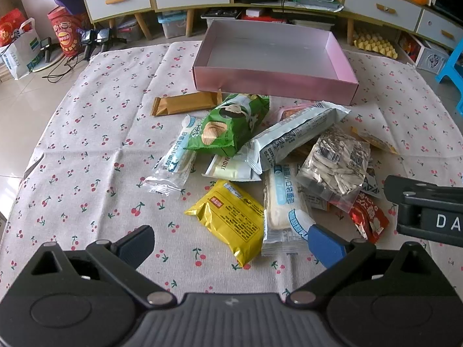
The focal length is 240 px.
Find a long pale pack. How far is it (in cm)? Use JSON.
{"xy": [293, 135], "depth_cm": 24.4}
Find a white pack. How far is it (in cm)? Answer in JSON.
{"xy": [285, 200], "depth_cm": 22.4}
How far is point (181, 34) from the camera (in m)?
1.147
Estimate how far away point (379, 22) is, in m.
0.908
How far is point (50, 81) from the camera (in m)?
1.050
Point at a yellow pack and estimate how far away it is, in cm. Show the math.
Location: (233, 218)
Edge pixels: (206, 193), (261, 246)
Size in pixels = √((261 − 206)² + (246 − 193)²) = 76 px
Real size ≈ 7.6 cm
Depth = focal length × real size / size in pixels = 240 × 7.6 / 76 = 24.0 cm
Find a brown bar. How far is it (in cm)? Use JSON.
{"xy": [186, 103], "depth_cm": 33.8}
